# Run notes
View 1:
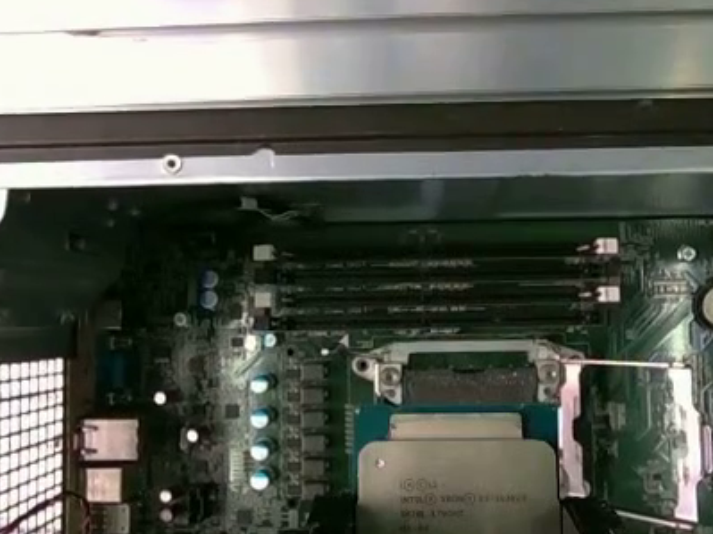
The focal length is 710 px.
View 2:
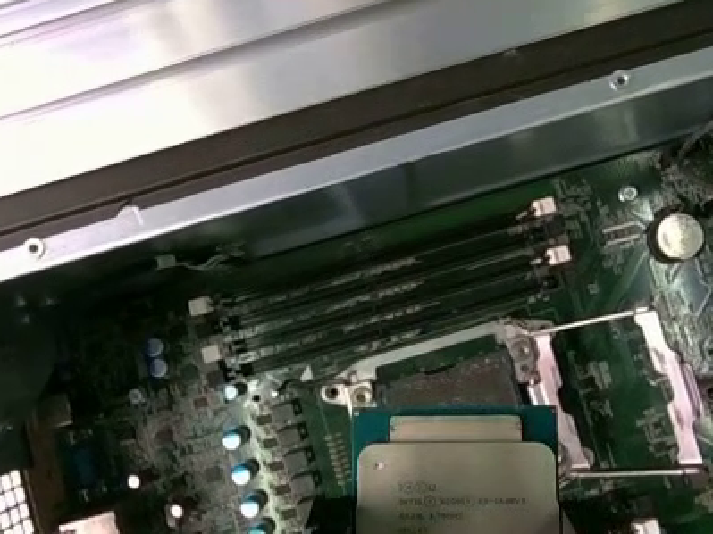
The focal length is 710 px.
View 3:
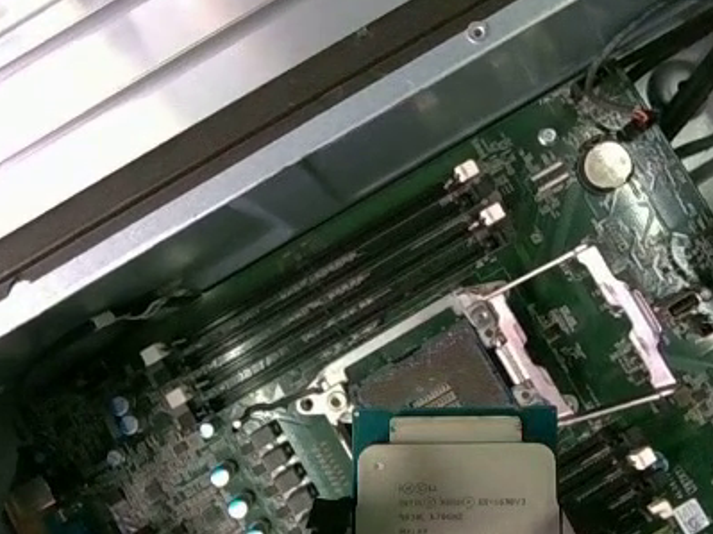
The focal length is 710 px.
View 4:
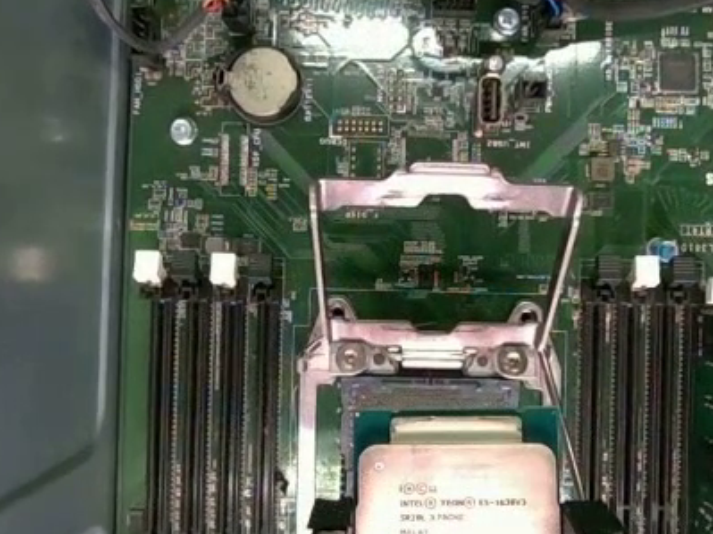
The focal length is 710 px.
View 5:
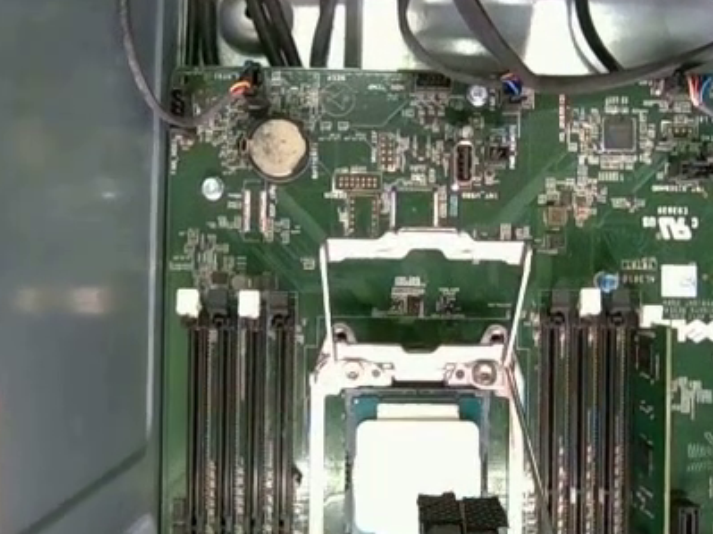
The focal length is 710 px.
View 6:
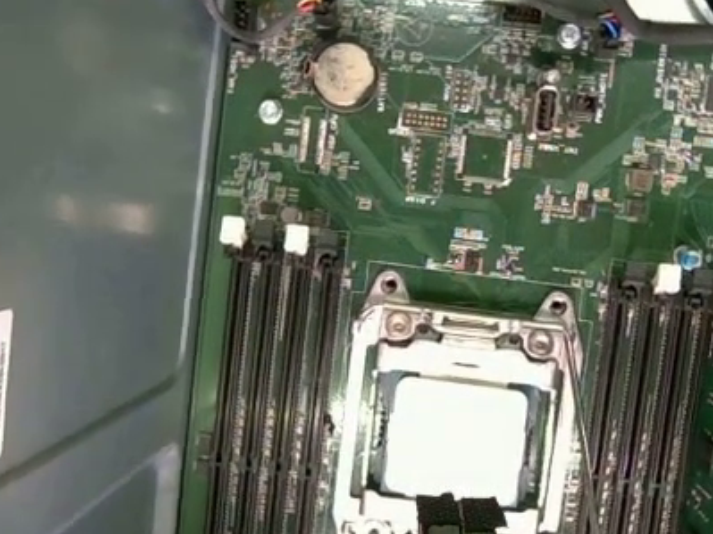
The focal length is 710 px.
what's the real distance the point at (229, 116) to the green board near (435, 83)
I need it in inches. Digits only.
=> 2.7
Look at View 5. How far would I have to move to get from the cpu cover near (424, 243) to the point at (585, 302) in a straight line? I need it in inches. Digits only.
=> 2.3
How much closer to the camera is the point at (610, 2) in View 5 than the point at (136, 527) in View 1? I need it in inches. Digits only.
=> 2.0
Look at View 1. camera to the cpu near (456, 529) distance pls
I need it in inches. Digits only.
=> 5.7
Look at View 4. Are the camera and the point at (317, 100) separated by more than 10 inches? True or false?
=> false
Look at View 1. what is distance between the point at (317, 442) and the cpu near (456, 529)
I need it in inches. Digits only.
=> 6.8
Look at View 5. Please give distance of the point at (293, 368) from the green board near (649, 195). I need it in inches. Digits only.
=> 5.6
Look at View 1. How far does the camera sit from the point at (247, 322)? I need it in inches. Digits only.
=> 12.8
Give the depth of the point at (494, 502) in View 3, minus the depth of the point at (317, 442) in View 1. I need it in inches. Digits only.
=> -6.6
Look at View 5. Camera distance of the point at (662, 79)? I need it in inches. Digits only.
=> 9.8
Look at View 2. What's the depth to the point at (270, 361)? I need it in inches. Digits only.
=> 12.1
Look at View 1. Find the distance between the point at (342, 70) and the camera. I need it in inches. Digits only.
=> 13.7
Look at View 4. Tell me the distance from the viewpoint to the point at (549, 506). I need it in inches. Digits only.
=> 5.7
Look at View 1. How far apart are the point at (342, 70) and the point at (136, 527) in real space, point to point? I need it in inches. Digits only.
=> 9.0
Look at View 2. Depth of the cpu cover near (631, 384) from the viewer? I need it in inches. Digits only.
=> 11.5
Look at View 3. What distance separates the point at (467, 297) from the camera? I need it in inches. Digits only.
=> 11.6
